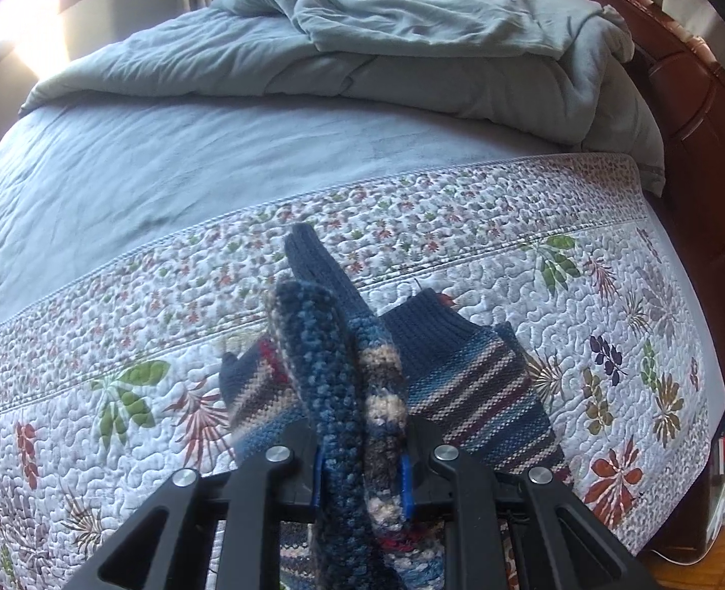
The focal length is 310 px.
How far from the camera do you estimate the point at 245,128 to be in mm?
463

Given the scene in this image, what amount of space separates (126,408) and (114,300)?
15.0 centimetres

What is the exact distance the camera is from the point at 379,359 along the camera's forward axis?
104 mm

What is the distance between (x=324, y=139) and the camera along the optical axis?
18.09 inches

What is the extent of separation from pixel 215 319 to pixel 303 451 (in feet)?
0.963

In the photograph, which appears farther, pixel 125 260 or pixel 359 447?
pixel 125 260

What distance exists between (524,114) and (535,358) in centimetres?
45.5

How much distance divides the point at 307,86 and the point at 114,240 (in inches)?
16.69

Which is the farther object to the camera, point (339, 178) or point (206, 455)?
point (339, 178)

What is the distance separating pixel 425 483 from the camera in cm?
6.6

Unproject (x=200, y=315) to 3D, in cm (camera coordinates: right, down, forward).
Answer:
(-18.9, 2.1, 32.7)

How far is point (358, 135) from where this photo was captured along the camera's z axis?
0.467m

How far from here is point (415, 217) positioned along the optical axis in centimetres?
40.0

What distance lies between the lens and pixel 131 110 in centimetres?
46.9

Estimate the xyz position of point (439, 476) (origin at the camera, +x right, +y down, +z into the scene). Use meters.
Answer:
(0.020, 0.046, 0.068)

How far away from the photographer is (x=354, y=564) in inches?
2.47

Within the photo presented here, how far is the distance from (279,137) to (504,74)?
419 millimetres

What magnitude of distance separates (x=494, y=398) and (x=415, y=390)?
87mm

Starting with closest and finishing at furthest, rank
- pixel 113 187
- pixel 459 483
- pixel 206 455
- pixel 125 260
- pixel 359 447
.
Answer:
pixel 459 483 → pixel 359 447 → pixel 206 455 → pixel 125 260 → pixel 113 187

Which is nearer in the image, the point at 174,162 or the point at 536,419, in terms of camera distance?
the point at 536,419

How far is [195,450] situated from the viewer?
262mm

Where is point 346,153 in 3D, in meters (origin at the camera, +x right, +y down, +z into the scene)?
(-0.025, -0.220, 0.448)

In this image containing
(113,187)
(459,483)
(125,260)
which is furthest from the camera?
(113,187)
